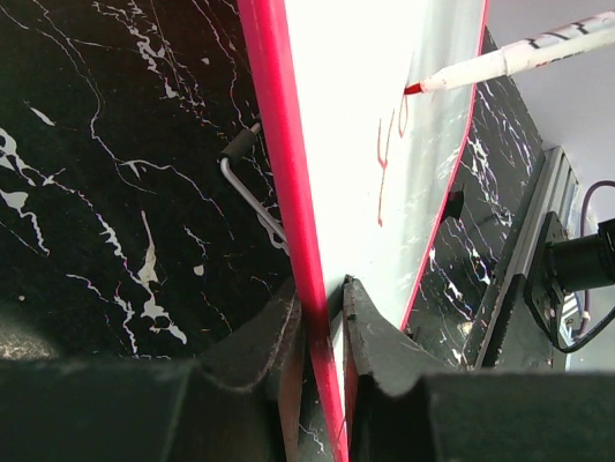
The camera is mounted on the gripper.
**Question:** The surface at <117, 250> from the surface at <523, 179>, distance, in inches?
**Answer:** ~21.4 in

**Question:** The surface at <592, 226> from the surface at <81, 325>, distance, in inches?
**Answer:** ~32.6 in

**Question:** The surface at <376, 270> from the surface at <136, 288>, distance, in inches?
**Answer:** ~4.2 in

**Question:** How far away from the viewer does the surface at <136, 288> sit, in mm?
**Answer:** ~204 mm

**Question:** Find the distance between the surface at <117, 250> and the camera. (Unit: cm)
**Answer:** ~20.2 cm

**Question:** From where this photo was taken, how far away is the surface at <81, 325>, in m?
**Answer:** ~0.184 m

